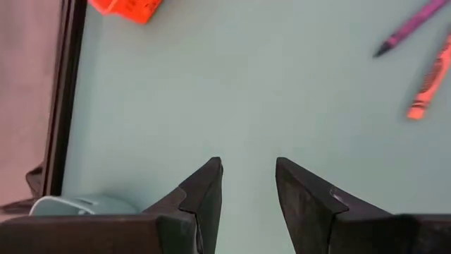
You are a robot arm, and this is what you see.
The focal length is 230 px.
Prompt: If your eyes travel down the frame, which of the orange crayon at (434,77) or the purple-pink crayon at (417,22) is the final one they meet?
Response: the orange crayon

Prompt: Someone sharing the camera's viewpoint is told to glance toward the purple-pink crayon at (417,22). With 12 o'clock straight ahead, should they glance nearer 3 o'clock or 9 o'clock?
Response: 3 o'clock

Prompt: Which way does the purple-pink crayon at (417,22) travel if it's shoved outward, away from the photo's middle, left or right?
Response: right

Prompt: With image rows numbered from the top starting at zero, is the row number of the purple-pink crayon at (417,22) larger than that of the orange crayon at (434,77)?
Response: no

